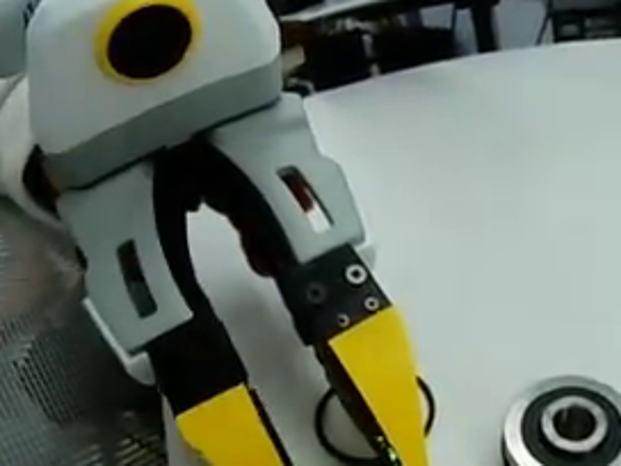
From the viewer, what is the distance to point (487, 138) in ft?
1.147

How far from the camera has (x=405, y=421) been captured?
0.110 m

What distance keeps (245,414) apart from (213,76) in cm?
9.3

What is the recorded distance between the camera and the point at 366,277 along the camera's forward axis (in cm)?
12.6

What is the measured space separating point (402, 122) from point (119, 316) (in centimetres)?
34.6

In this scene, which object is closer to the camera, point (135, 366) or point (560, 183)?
point (135, 366)

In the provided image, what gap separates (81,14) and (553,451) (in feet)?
0.551

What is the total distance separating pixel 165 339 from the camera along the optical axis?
0.121 m

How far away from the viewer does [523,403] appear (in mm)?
126

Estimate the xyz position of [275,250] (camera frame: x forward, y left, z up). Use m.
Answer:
(0.138, 0.010, -0.005)

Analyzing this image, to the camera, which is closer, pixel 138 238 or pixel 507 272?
pixel 138 238

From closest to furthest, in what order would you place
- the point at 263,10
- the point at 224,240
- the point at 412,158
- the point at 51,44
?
the point at 51,44 < the point at 263,10 < the point at 224,240 < the point at 412,158

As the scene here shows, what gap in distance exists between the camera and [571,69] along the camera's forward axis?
0.492 meters

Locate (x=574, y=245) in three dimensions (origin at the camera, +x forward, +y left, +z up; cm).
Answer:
(21.1, -12.7, -0.2)

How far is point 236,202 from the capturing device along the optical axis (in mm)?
159

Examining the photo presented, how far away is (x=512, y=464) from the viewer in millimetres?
114

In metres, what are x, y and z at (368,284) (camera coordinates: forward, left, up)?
(0.125, -0.015, -0.013)

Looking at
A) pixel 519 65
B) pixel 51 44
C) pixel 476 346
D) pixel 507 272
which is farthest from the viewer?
pixel 519 65

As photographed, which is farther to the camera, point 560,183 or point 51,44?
point 560,183

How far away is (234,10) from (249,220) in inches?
2.58

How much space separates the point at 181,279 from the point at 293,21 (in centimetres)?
66.3

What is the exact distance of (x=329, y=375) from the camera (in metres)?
0.128
